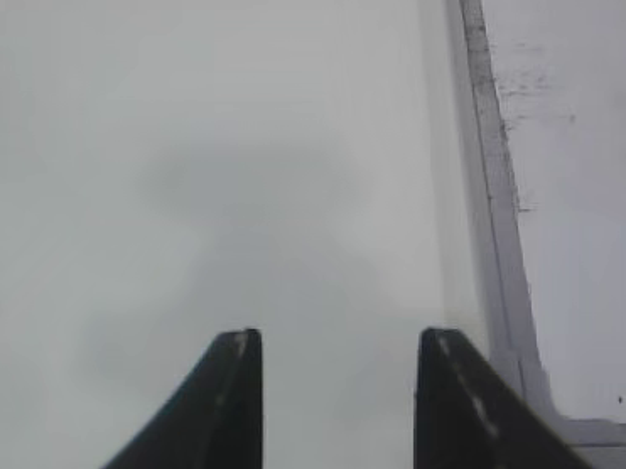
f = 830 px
[request] How far is the point at (98, 56) from where the picture was taken in inches? Return JSON.
[reply] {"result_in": 18.4}
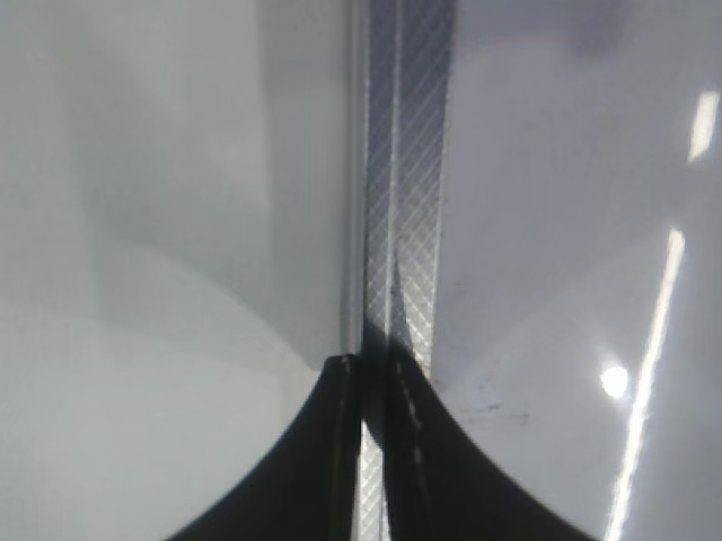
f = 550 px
[request] How far is the point at (231, 455) from where the picture was taken in inches? Return JSON.
[reply] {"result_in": 5.0}
